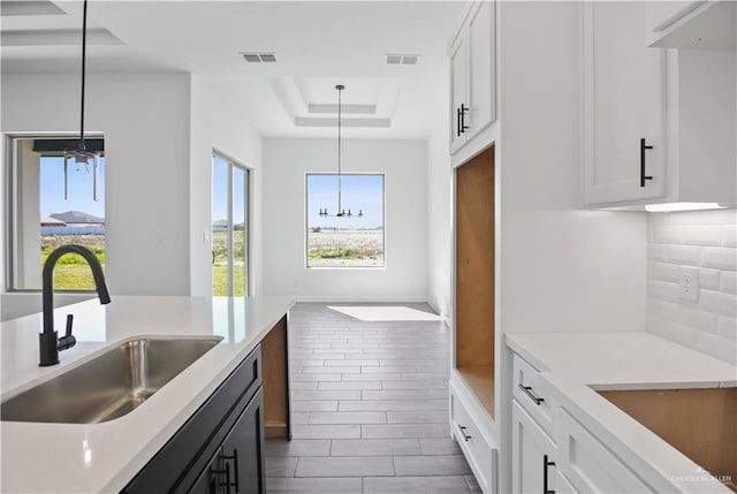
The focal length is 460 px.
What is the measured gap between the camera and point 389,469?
2.42m

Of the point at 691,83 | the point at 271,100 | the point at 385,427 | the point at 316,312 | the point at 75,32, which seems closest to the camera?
the point at 691,83

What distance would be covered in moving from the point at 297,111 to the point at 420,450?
5.19 m

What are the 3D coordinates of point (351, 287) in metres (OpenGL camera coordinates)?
(-0.29, -0.70, -7.92)

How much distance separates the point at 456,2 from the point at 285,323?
7.59 feet

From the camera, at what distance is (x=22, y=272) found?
15.0 feet

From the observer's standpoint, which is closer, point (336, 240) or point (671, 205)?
point (671, 205)

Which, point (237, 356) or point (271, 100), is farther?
point (271, 100)

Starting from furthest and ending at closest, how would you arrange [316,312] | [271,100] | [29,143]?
[316,312], [271,100], [29,143]

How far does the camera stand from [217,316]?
6.78 ft

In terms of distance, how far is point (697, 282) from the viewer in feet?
5.20

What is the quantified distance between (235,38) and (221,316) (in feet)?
7.98

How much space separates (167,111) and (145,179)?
0.67 m

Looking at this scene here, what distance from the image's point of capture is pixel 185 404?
1028mm

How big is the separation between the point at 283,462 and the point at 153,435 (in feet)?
5.99

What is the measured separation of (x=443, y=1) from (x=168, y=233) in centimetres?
310

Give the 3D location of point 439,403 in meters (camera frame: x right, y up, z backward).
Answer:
(0.51, -1.13, -3.30)

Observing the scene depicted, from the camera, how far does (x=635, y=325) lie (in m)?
1.85

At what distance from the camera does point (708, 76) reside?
49.4 inches

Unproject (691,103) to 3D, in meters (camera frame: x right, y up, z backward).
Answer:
(0.89, 0.40, -1.25)

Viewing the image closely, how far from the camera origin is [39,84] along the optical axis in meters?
4.36

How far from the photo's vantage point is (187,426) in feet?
3.59

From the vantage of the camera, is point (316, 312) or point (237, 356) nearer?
point (237, 356)
